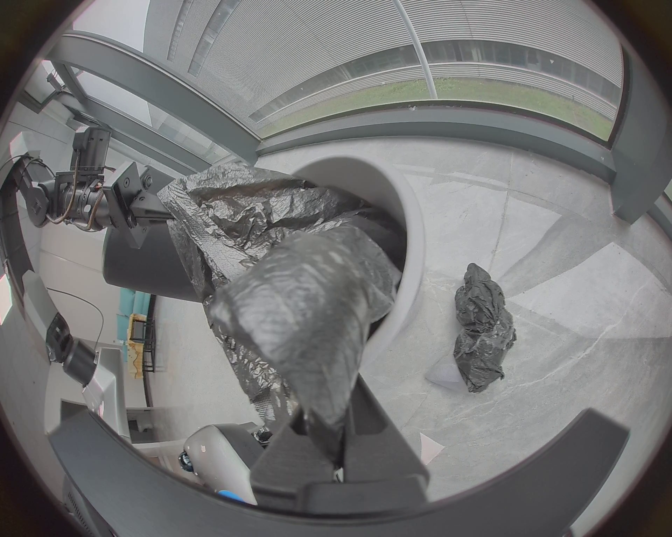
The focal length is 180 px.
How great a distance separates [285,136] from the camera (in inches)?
27.08

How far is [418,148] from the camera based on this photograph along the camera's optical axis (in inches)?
14.55

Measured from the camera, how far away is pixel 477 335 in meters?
0.199

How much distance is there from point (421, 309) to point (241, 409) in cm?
70.3

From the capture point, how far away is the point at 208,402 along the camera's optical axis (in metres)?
0.676

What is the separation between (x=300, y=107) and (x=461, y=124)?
56.2 centimetres

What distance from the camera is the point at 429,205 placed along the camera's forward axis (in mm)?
333

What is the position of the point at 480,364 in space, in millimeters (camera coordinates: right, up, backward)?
(184, -121, -178)

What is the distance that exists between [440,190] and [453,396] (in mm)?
390

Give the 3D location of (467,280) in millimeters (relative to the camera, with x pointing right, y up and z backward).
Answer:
(202, -18, -243)

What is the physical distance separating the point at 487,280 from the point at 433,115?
1.284 ft

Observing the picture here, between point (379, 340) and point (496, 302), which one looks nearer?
point (379, 340)

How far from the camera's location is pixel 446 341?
0.881ft

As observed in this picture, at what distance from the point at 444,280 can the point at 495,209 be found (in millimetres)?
169

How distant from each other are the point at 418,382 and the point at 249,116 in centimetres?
116.7

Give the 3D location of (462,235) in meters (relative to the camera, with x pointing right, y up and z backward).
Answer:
(0.231, 0.062, -0.290)

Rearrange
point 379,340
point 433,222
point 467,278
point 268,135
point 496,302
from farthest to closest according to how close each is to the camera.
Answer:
point 268,135 > point 433,222 > point 467,278 > point 496,302 > point 379,340

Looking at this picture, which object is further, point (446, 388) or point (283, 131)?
point (283, 131)

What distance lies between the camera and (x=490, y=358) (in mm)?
173

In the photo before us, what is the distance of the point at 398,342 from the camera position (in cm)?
31.2

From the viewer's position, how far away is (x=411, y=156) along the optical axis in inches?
14.85

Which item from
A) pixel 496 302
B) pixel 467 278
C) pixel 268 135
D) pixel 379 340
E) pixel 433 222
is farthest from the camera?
pixel 268 135

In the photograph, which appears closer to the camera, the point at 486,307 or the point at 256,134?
the point at 486,307
